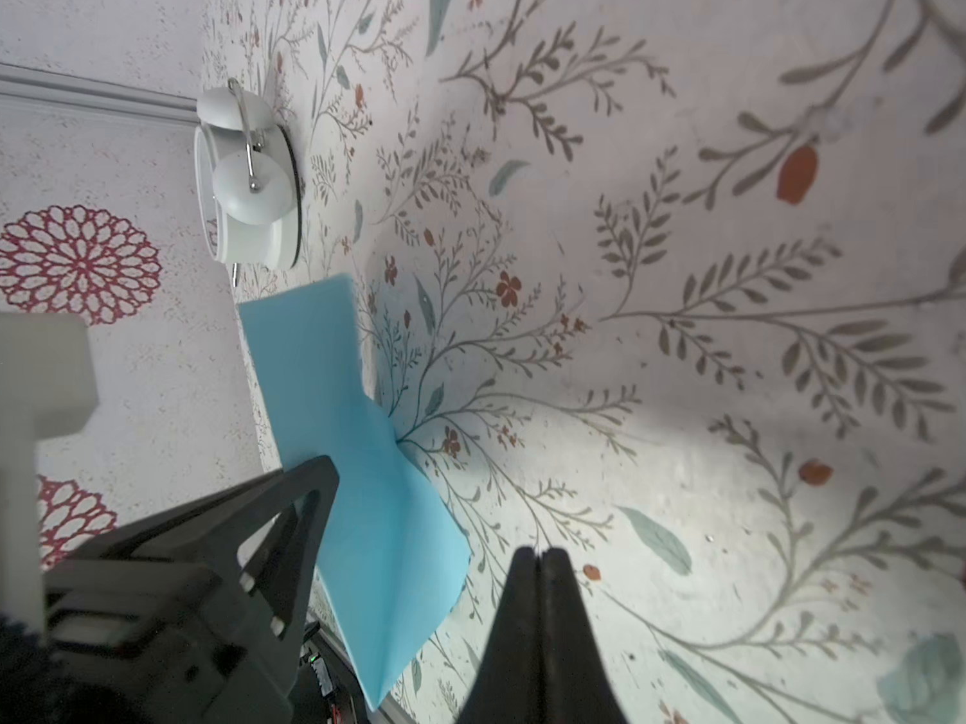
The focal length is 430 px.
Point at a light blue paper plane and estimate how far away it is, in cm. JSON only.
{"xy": [394, 551], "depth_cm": 23.2}
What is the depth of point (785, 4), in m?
0.088
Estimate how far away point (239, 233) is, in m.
0.332
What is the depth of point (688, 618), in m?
0.124
